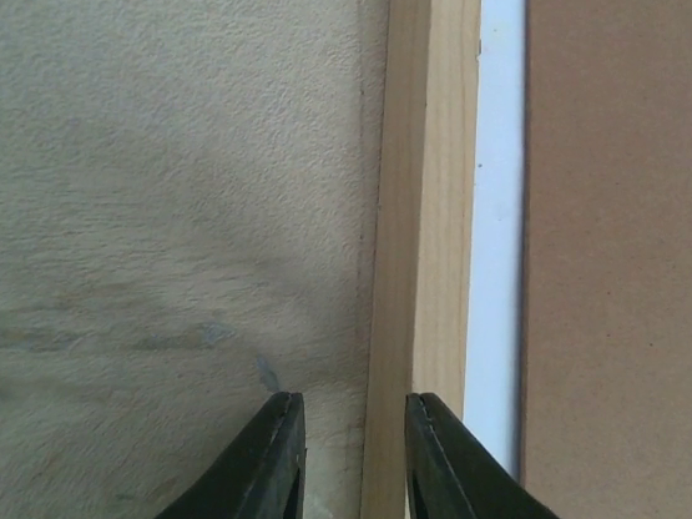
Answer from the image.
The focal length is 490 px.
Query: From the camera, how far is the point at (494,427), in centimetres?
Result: 13.1 centimetres
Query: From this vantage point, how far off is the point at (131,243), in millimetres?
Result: 84 millimetres
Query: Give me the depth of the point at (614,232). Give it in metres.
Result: 0.155 metres
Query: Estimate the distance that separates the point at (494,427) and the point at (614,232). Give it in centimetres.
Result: 7.5 centimetres
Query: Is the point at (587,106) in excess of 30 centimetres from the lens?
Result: No
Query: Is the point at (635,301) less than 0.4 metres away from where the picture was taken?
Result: Yes
